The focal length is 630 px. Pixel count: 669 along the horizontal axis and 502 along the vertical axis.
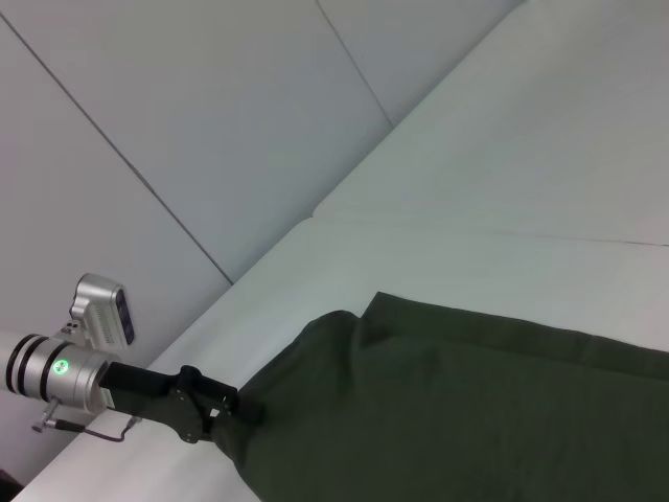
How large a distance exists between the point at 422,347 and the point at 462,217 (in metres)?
0.201

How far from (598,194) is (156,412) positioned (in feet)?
1.510

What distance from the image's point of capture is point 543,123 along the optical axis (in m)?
0.774

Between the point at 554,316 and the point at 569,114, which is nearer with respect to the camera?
the point at 554,316

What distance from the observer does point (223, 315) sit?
89.3cm

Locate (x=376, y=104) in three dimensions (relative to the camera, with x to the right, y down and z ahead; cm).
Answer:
(6.1, -25.4, 108.2)

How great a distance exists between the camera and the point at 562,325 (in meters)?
0.491

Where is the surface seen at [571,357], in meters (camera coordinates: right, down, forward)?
(0.166, 0.075, 0.460)

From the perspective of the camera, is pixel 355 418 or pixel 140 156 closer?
pixel 355 418

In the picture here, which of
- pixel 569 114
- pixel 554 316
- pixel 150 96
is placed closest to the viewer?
pixel 554 316

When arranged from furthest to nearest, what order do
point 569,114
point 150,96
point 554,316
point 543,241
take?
point 150,96
point 569,114
point 543,241
point 554,316

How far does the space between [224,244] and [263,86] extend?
24.9 cm

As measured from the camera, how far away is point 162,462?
0.681 meters

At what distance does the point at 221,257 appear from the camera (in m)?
0.968

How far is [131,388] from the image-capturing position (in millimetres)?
583

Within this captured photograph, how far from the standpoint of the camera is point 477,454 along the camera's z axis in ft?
1.447

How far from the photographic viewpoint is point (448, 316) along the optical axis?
58.2 cm

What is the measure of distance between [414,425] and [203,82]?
2.045 ft

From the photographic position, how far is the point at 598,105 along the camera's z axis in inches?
28.73

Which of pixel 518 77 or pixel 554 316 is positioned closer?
pixel 554 316

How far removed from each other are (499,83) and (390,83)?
8.02 inches

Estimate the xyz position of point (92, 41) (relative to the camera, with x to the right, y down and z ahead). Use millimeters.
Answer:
(-325, -277, 837)

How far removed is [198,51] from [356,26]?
27.7 centimetres
